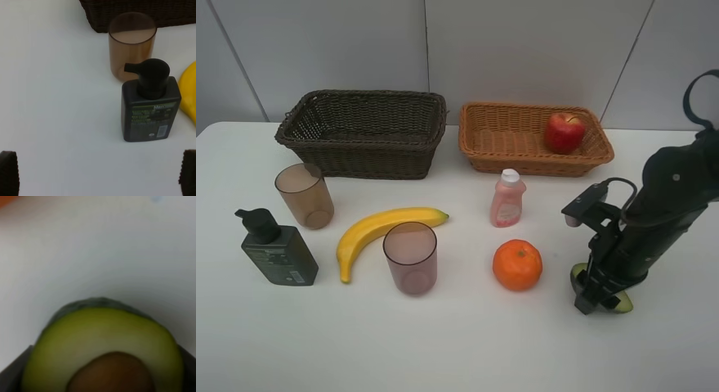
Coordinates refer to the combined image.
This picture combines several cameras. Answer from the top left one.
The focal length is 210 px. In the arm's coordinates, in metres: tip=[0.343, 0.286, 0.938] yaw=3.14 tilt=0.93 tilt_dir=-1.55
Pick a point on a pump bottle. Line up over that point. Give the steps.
Pump bottle: pixel (150, 107)
Going straight down, the gripper lands at: (95, 191)
Error right in the picture ~ 0.066 m
Error up in the picture ~ 0.082 m
Picture right, in the arm's axes = (cos(yaw), sin(yaw)) = (cos(3.14), sin(3.14)) = (-1.000, 0.002)
Picture up, in the arm's axes = (-sin(yaw), cos(yaw)) = (-0.002, -1.000)
Move = error right * picture right + error up * picture up = 0.066 * (-1.000, 0.002) + 0.082 * (-0.002, -1.000) = (-0.066, -0.082) m
Goal = tip + move = (0.343, 0.286) + (-0.066, -0.082) = (0.277, 0.204) m
Distance to move = sqrt((-0.066)**2 + (-0.082)**2) = 0.105 m
Lined up to begin with (within 0.02 m)? 0.105 >= 0.02, so no
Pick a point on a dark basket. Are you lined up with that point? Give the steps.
Dark basket: pixel (145, 9)
Going straight down, the gripper lands at: (95, 191)
Error right in the picture ~ 0.103 m
Error up in the picture ~ 0.320 m
Picture right, in the arm's axes = (cos(yaw), sin(yaw)) = (cos(3.14), sin(3.14)) = (-1.000, 0.002)
Picture up, in the arm's axes = (-sin(yaw), cos(yaw)) = (-0.002, -1.000)
Move = error right * picture right + error up * picture up = 0.103 * (-1.000, 0.002) + 0.320 * (-0.002, -1.000) = (-0.104, -0.320) m
Goal = tip + move = (0.343, 0.286) + (-0.104, -0.320) = (0.239, -0.034) m
Distance to move = sqrt((-0.104)**2 + (-0.320)**2) = 0.336 m
Lined up (within 0.02 m)? 0.336 >= 0.02, so no
